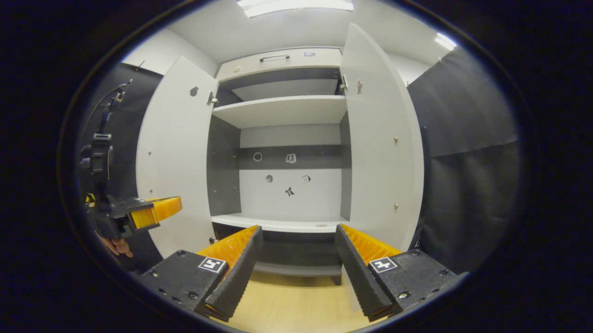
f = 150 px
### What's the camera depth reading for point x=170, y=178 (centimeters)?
Approximately 31.8 cm.

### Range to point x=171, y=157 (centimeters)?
That's 32.3 cm.

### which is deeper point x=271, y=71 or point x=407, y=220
Point x=271, y=71 is further away.

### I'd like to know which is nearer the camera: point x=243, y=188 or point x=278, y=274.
Point x=278, y=274 is closer to the camera.

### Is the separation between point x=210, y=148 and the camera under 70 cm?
yes

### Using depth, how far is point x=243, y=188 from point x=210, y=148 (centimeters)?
31.7 cm or so.

